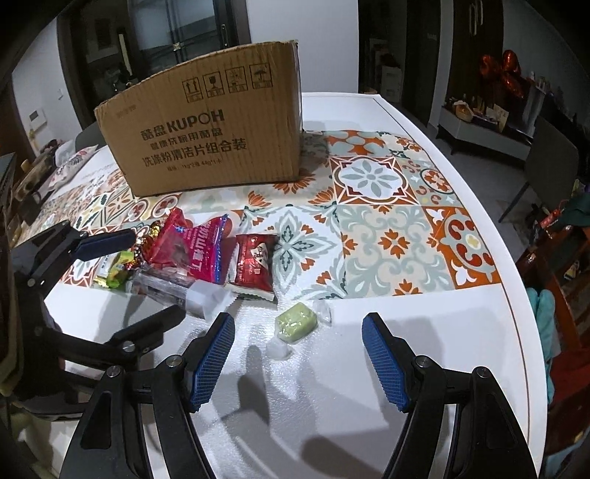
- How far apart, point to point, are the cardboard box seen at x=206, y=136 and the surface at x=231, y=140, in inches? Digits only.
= 1.1
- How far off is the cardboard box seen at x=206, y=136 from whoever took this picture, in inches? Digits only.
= 7.4
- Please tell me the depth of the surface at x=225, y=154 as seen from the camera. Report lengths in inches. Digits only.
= 8.1
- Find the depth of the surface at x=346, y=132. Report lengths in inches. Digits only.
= 12.5
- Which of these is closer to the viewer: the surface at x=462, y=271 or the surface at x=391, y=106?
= surface at x=462, y=271
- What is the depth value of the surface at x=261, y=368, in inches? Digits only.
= 5.1
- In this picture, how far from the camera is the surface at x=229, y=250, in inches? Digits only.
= 7.2
